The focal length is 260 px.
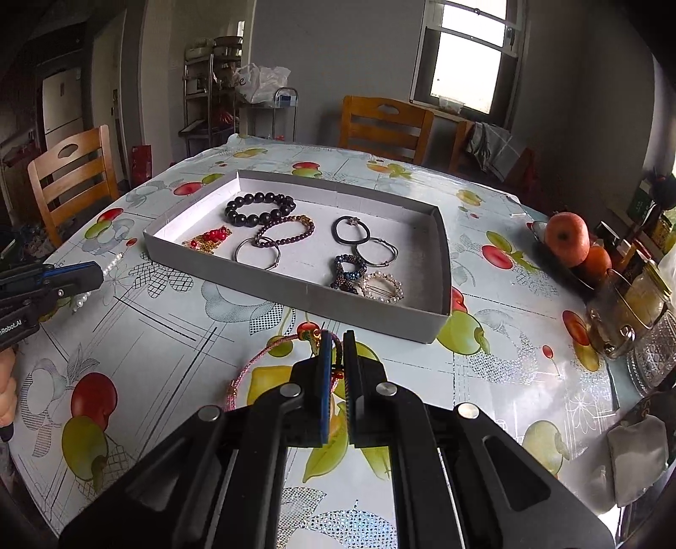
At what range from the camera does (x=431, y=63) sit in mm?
936

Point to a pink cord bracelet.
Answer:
(262, 359)

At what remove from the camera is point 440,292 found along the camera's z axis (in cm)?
21.2

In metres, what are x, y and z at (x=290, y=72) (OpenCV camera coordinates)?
(-0.238, -1.112, 1.080)

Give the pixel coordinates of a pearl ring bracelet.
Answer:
(382,287)

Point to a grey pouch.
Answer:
[638,460]

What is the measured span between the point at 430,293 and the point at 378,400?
17.9 cm

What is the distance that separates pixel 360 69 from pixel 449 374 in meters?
1.392

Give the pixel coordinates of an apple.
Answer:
(566, 239)

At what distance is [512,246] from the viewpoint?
0.348 m

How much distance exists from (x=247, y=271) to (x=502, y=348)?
0.767 feet

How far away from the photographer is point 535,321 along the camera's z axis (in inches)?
8.95

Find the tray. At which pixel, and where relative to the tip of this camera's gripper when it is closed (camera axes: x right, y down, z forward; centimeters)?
(296, 292), offset (-3.0, -2.5, 6.6)

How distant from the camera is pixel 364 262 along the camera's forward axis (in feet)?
0.837

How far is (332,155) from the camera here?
22.15 inches

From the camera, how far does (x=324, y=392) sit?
78mm

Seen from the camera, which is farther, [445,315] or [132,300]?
[132,300]

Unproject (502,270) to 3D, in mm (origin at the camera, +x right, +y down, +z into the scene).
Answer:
(223, -9, 294)

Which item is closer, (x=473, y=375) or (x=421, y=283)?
(x=473, y=375)

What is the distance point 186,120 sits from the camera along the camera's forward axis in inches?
76.77

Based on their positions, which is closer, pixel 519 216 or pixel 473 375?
pixel 473 375

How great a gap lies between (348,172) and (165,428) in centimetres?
49.2
